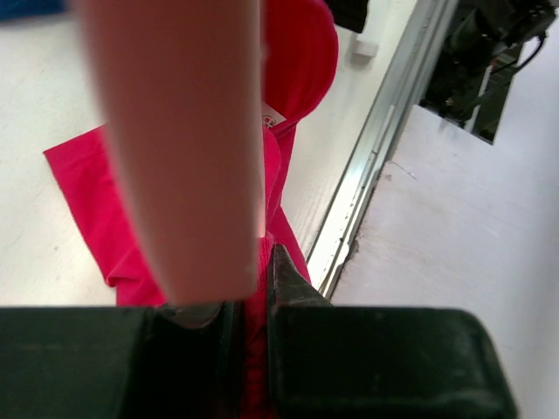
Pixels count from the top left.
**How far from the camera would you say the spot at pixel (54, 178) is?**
37 centimetres

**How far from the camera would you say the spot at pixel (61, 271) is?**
36 centimetres

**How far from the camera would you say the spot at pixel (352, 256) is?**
40 centimetres

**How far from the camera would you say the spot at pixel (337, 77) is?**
45 centimetres

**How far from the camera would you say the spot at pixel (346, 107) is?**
44 centimetres

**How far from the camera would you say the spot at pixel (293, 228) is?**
39 centimetres

